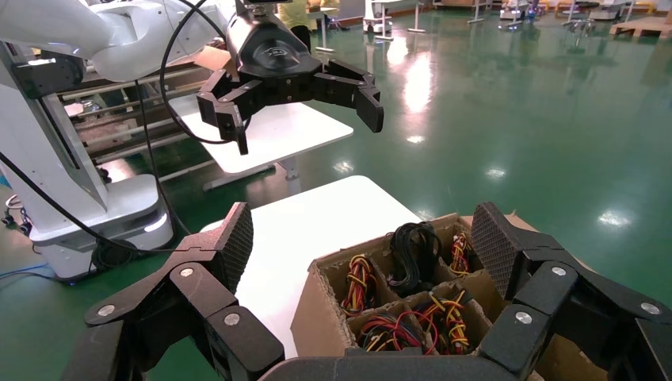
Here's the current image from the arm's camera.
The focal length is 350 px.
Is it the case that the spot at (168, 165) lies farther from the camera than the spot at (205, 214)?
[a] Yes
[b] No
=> a
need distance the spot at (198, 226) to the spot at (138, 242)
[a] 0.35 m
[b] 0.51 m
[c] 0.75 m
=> a
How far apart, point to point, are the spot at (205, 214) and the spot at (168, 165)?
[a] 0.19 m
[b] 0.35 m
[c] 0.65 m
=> c
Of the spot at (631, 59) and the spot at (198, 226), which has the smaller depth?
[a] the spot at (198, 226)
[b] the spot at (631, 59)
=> a
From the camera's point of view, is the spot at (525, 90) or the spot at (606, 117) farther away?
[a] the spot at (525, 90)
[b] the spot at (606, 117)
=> a
